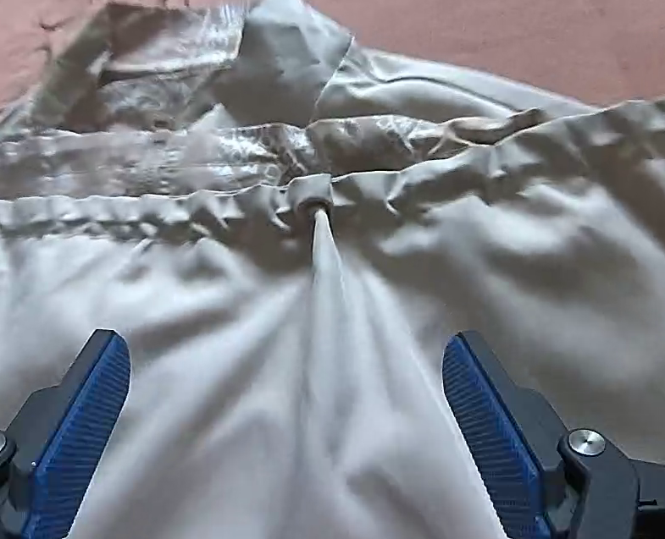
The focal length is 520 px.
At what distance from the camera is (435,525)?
0.157m

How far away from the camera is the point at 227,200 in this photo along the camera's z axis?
0.762ft

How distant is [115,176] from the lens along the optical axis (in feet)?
0.817

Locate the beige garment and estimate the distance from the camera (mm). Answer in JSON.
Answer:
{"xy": [292, 393], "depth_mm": 189}

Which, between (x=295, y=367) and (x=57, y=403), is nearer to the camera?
(x=57, y=403)

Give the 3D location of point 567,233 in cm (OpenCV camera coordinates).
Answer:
(9.0, -1.1, 18.7)

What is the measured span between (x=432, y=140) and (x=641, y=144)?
0.306 ft

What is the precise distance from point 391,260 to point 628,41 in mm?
203

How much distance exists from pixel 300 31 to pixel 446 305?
0.160m

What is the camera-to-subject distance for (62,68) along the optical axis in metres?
0.289

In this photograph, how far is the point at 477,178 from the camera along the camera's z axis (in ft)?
0.676

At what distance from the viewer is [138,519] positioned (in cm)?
17.4

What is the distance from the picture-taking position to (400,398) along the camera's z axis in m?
0.181

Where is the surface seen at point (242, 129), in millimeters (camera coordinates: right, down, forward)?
(-44, -69, 250)

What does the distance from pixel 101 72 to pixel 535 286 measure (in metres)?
0.279

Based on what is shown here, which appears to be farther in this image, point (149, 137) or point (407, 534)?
point (149, 137)

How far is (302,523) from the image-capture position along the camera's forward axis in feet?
0.546

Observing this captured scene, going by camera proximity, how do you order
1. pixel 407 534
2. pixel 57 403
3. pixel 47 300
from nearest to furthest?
pixel 57 403
pixel 407 534
pixel 47 300
